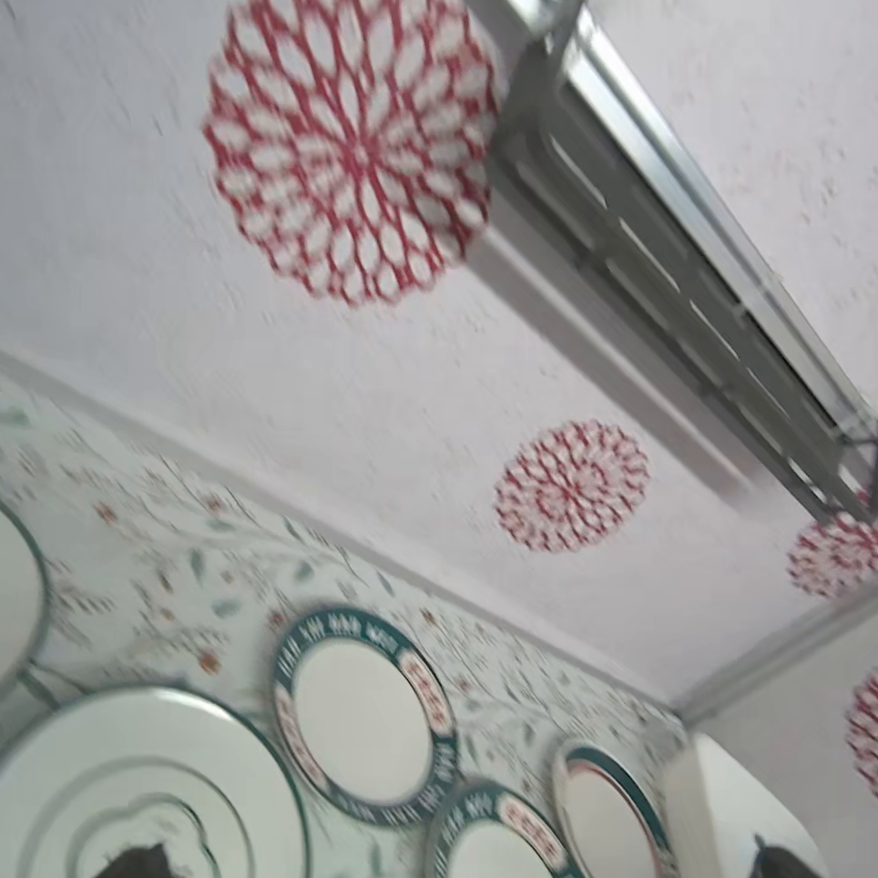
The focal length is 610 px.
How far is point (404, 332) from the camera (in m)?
0.51
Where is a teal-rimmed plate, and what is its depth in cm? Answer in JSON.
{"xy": [364, 712], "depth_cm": 48.2}
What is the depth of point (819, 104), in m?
0.44
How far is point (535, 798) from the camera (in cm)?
56.2
